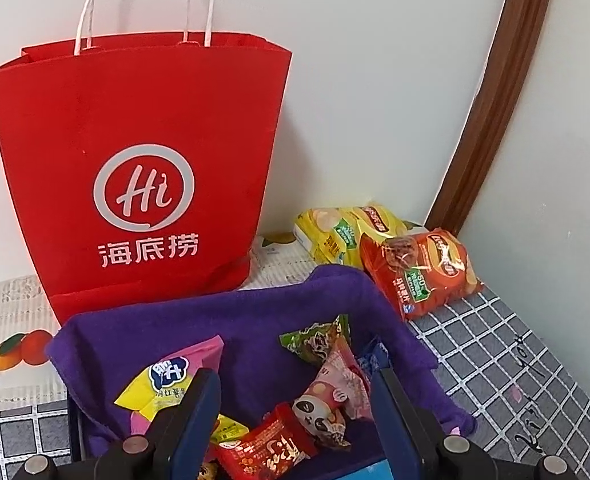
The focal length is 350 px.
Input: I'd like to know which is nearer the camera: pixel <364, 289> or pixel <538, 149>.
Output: Pixel <364, 289>.
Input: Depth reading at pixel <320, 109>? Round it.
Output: It's about 17 in away.
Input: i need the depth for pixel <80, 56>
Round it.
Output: Looks like 7 in.
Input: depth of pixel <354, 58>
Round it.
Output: Around 16 in.
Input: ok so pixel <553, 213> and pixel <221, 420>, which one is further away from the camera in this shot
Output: That would be pixel <553, 213>.
